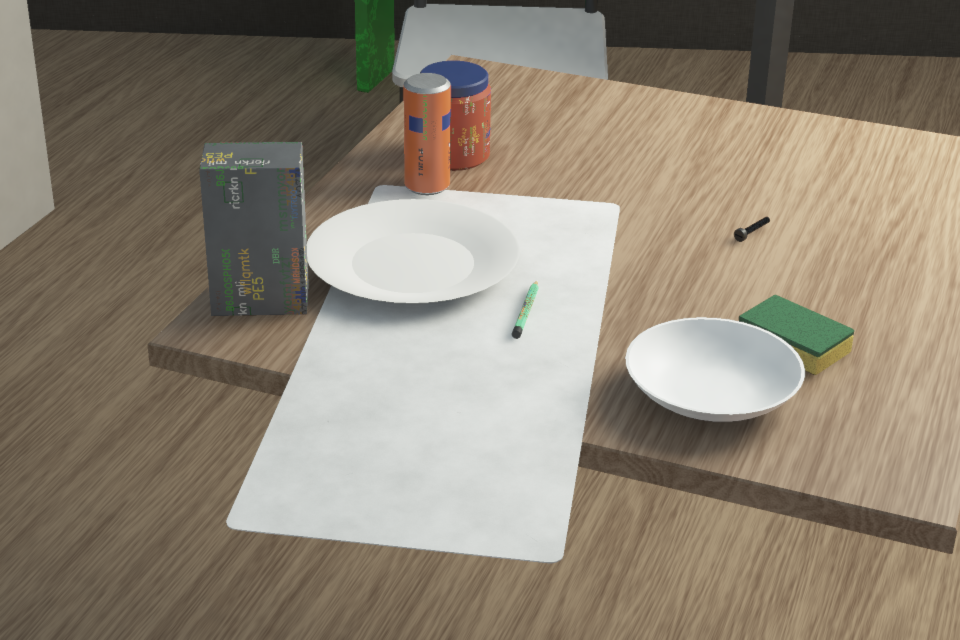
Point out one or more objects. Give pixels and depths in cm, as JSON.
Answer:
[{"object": "sponge", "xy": [802, 331], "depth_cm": 163.4}, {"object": "box", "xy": [255, 228], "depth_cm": 164.5}]

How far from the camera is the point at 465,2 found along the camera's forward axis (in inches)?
183.79

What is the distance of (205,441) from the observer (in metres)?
3.049

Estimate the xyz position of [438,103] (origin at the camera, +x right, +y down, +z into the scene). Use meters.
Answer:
(-0.047, -0.244, 1.870)

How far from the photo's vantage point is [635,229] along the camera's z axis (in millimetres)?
1869

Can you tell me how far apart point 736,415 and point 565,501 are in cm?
18.5

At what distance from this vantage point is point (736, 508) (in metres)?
2.901

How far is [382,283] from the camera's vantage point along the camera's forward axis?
1747 millimetres

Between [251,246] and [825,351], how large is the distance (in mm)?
575

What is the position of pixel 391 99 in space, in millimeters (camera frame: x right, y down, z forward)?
(-234, -583, 4381)

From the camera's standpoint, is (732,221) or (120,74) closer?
(732,221)

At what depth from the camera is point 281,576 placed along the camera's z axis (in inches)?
107.40

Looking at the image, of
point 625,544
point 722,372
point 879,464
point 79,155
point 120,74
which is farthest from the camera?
point 120,74

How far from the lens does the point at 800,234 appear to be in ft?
6.118

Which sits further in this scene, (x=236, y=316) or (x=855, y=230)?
(x=855, y=230)

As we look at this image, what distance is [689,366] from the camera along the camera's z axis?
1.620 m

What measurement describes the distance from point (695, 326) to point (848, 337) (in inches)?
5.93

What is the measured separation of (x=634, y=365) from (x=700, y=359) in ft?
0.270
